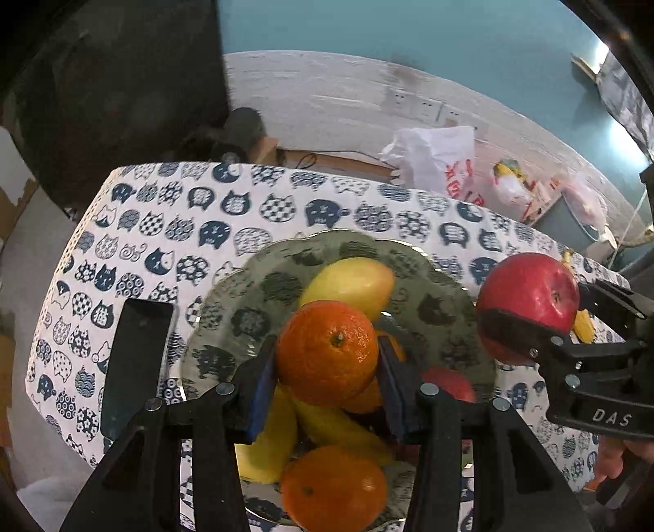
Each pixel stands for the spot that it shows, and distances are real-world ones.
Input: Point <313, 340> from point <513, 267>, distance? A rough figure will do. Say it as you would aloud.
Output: One hundred nineteen millimetres
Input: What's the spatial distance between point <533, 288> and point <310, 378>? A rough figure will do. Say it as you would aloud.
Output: One hundred twenty-one millimetres
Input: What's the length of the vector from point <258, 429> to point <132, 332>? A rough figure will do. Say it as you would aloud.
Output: Two hundred twenty-four millimetres
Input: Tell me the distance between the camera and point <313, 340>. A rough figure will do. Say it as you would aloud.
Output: Ninety-one millimetres
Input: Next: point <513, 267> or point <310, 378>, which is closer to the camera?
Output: Point <310, 378>
